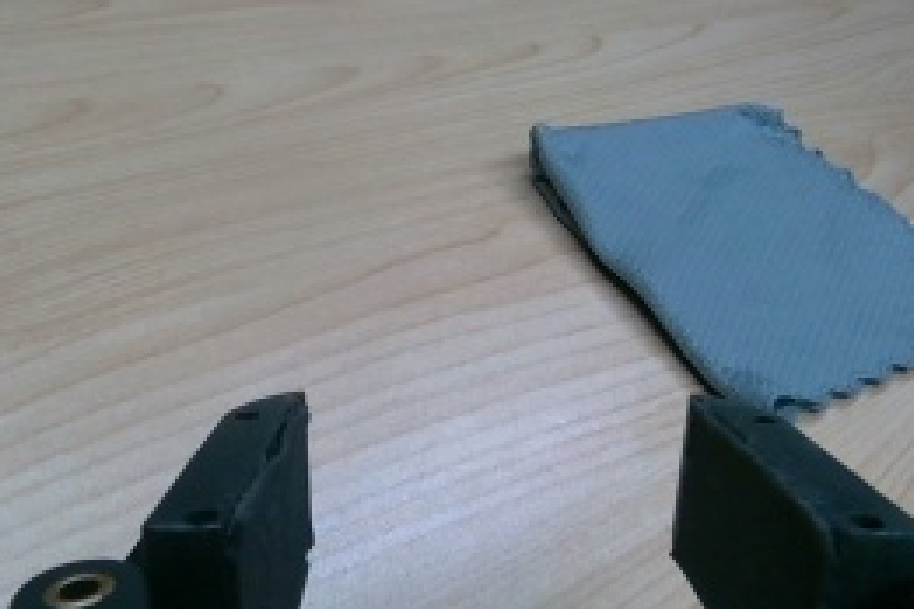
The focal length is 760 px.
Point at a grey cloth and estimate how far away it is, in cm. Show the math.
Position in the image: (803, 295)
Opposite edges: (581, 126), (906, 370)
Apparent size = √((906 − 581)² + (370 − 126)²) = 406 px
Physical size ≈ 12.3 cm
Depth = focal length × physical size ÷ apparent size = 760 × 12.3 ÷ 406 = 23.0 cm
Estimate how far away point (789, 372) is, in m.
0.199
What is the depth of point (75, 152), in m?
0.213
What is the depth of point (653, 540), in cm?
16.3
